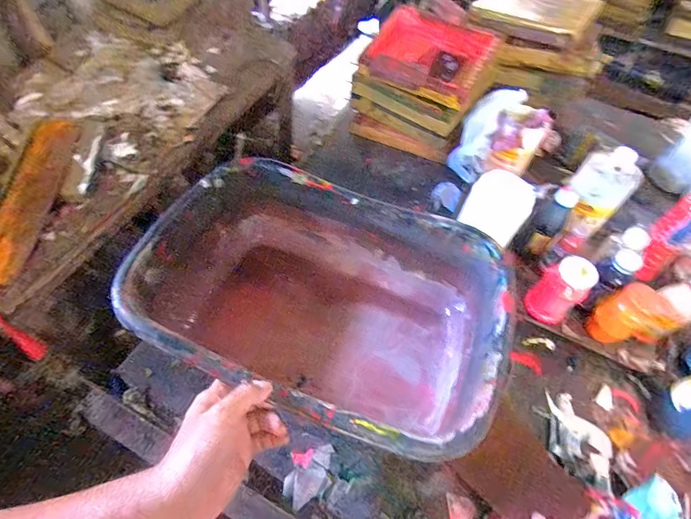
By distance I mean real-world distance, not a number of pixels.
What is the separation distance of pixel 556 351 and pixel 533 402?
0.104 metres

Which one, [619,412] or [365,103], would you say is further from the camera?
[365,103]

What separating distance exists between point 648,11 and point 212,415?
1884 millimetres

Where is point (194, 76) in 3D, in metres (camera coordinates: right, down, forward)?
(-0.548, -0.665, 1.403)

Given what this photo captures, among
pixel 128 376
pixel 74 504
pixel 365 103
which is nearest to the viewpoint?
pixel 74 504

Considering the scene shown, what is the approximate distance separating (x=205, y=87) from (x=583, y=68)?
46.37 inches

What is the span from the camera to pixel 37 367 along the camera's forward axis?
146.7 cm

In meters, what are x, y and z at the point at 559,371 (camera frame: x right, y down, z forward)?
(0.336, 0.176, 0.609)

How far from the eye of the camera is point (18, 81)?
136.5 cm

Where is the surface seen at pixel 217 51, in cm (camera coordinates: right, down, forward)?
(-51.9, -84.2, 156.7)

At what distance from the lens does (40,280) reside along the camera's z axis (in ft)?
3.091

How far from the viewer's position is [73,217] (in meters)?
1.029

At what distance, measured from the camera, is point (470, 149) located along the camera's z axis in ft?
2.588

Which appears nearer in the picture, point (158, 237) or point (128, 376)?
point (158, 237)

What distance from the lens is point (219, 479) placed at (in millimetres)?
354

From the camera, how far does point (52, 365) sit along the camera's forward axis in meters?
1.474

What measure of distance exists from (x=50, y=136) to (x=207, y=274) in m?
0.915

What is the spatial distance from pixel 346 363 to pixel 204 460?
0.279m

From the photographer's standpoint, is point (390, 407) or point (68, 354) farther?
point (68, 354)

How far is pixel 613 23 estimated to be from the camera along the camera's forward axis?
4.685 ft

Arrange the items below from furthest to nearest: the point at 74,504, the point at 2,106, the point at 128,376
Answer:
the point at 2,106
the point at 128,376
the point at 74,504

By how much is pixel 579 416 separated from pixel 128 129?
135.1 centimetres

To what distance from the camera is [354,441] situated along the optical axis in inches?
20.39
